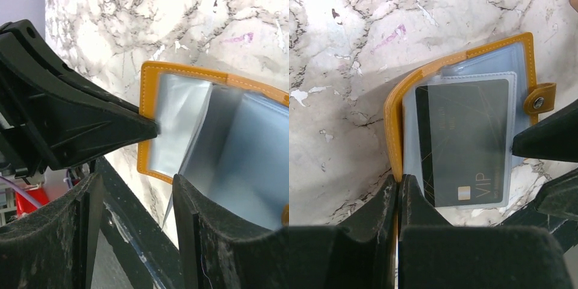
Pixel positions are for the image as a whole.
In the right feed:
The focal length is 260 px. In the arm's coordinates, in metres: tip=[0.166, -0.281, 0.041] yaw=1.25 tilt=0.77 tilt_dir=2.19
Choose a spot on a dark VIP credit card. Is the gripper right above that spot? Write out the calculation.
Dark VIP credit card: at (471, 138)
Where the gripper would land: (381, 165)
Error right in the image ≈ 0.045 m
Error up in the image ≈ 0.021 m
Image right, in the arm's axes = (cos(yaw), sin(yaw)) = (cos(1.25), sin(1.25)) = (0.315, 0.949)
Image up, in the arm's axes = (-sin(yaw), cos(yaw)) = (-0.949, 0.315)
Move = error right × image right + error up × image up = 0.045 × (0.315, 0.949) + 0.021 × (-0.949, 0.315) = (-0.006, 0.049) m
Target = tip + move = (0.166, -0.281) + (-0.006, 0.049) = (0.160, -0.232) m
Distance to move = √((-0.006)² + 0.049²) = 0.049 m
Lined up (within 0.02 m)? 0.049 ≥ 0.02, so no
